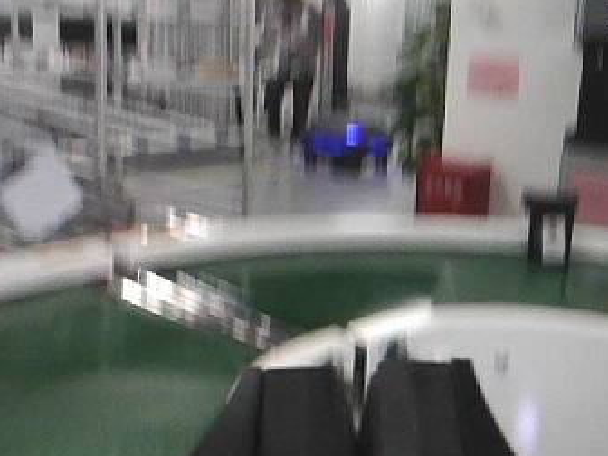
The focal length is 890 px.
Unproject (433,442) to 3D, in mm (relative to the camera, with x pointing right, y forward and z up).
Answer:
(15, 101, -24)

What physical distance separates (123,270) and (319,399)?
134.8cm

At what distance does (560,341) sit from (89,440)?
602mm

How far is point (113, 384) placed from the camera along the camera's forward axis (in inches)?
39.87

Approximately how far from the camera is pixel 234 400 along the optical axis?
0.382 feet

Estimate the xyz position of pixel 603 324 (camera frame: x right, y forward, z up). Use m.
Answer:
(0.389, 1.148, -0.126)

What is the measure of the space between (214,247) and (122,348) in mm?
453

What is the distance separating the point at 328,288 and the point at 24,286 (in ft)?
1.46

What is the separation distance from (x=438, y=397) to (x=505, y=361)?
108.9 centimetres

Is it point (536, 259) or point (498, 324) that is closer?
point (498, 324)

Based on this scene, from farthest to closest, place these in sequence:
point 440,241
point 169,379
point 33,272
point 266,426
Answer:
point 440,241
point 33,272
point 169,379
point 266,426

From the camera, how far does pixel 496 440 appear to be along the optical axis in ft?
0.34

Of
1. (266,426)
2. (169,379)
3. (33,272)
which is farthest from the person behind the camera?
(33,272)

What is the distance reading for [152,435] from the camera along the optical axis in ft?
2.94

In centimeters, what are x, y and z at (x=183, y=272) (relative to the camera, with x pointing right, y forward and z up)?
(-19.2, 144.6, -7.2)

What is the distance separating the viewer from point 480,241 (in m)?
1.64

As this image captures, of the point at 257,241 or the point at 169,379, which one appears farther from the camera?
the point at 257,241

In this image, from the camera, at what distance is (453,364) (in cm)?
11.8

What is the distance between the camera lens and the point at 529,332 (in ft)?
3.79

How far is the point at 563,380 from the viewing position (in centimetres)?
114.8

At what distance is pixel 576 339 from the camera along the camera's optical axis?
1.14 metres

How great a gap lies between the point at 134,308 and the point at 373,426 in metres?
1.19

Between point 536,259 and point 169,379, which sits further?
point 536,259
